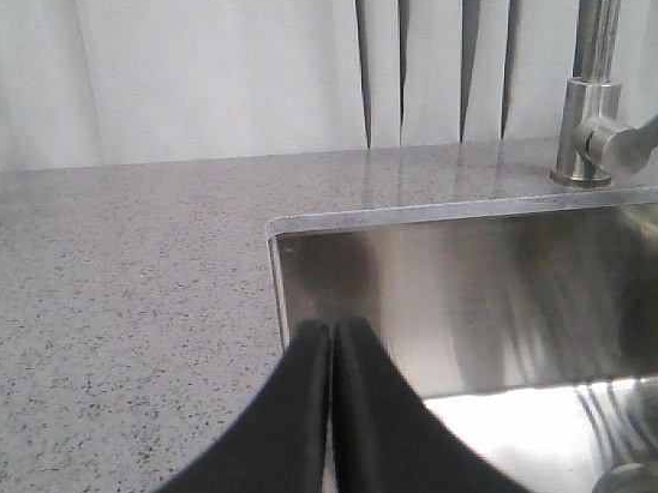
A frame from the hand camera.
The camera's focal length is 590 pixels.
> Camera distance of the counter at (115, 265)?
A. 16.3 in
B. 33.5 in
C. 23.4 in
A
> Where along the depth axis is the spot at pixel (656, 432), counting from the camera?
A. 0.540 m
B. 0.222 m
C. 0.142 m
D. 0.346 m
A
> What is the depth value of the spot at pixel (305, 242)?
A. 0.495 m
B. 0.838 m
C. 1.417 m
A
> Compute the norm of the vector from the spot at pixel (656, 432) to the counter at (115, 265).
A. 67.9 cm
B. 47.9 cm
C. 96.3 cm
B
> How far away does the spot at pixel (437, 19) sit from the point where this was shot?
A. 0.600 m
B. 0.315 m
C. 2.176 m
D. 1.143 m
A
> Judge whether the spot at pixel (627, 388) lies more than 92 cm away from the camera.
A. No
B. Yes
A
